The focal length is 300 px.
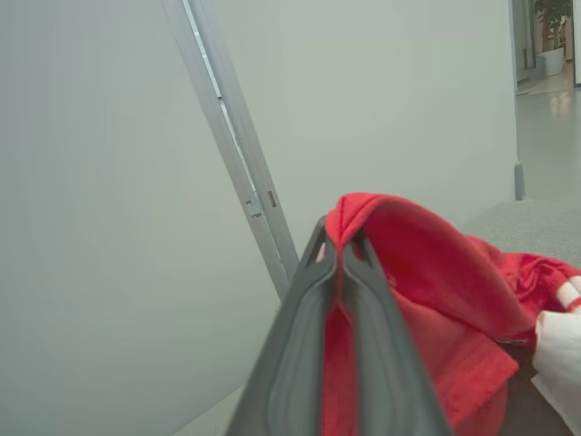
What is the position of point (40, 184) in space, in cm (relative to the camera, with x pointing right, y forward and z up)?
(-36.2, 46.0, 4.9)

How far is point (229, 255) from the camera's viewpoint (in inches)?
23.68

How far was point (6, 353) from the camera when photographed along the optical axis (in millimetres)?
472

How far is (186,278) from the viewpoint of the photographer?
0.571 metres

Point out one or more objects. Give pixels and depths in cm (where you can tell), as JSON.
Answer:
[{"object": "red cloth", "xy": [420, 266]}, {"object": "metal post", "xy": [233, 145], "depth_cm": 56.7}]

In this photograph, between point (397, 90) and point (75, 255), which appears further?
point (397, 90)

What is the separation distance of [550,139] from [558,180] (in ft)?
2.547

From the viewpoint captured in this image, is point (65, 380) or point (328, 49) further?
point (328, 49)

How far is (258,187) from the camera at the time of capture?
0.601 meters

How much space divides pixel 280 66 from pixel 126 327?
1.814ft

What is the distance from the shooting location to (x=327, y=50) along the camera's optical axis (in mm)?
612

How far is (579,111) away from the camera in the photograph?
2.193 metres

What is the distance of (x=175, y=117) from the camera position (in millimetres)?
518

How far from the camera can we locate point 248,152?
0.578 m

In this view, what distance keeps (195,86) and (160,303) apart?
1.267 ft

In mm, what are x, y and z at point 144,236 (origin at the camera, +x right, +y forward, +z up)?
(-244, 529, -30)

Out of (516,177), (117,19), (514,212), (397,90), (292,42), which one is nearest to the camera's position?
(117,19)

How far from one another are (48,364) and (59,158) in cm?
32.3
